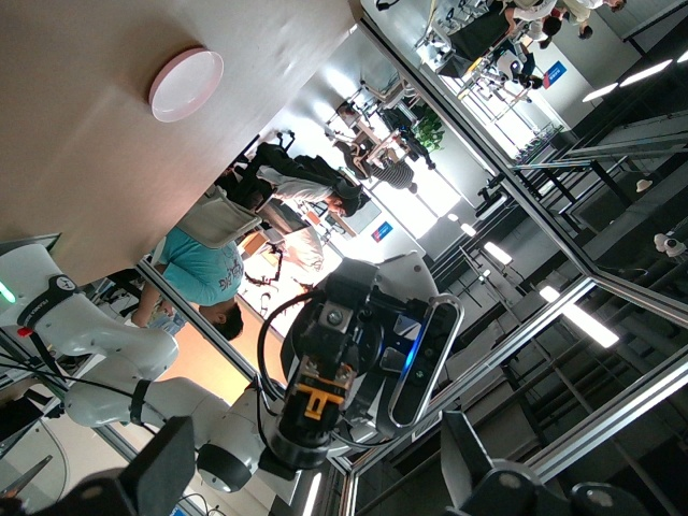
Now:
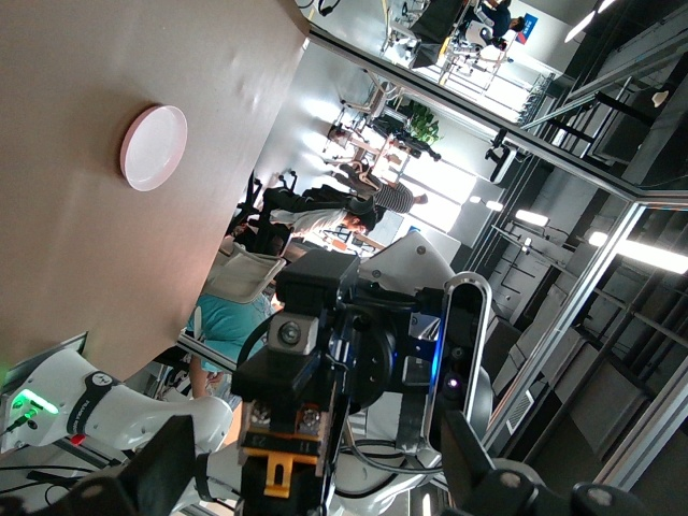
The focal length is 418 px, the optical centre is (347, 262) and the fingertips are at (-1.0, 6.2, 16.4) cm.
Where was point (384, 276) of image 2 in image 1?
[384, 282]
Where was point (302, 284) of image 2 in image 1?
[345, 284]
